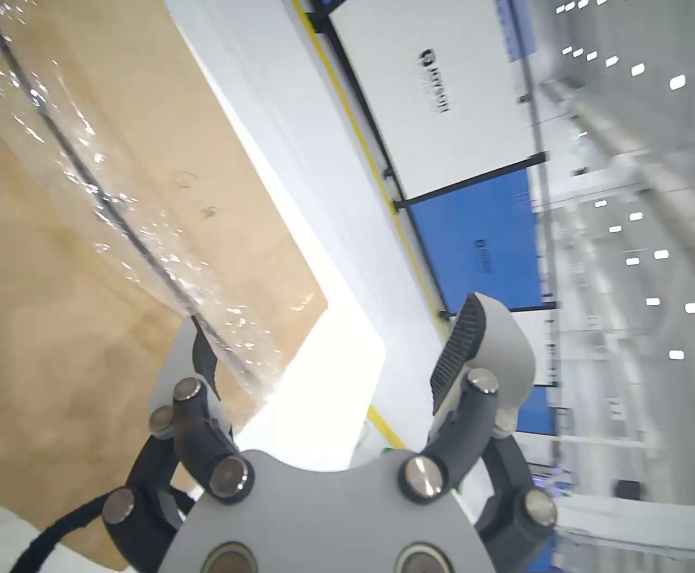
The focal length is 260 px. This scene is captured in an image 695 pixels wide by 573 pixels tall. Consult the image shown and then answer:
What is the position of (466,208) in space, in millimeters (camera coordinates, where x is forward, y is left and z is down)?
(2202, -1092, -701)

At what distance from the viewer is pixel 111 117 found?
141 millimetres

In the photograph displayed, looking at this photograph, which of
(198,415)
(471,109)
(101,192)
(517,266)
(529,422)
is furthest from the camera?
(529,422)

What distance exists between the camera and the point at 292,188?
4.568 ft

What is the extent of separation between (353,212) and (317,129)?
1.922 feet

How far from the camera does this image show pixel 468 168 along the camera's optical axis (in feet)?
6.509

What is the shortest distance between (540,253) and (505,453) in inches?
106.87

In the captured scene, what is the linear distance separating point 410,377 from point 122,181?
2.489 meters

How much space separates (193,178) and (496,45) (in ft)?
7.214

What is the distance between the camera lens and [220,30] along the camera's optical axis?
3.612 feet

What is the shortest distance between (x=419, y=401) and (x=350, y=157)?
2215mm

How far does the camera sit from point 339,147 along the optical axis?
180.1 cm

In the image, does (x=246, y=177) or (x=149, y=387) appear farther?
(x=246, y=177)

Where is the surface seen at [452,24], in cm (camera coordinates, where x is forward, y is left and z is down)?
(146.5, -70.4, -167.3)

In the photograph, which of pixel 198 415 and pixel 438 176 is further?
pixel 438 176

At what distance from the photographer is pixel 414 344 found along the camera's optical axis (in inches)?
96.91

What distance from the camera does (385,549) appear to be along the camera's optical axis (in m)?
0.047

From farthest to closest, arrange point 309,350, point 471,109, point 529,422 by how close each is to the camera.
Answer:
point 529,422, point 471,109, point 309,350

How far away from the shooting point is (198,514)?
0.171ft

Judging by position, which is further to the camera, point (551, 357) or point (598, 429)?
point (598, 429)

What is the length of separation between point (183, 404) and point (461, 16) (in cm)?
232.8

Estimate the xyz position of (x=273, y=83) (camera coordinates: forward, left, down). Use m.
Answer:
(1.352, 0.360, -1.126)

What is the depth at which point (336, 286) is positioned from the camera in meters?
0.556
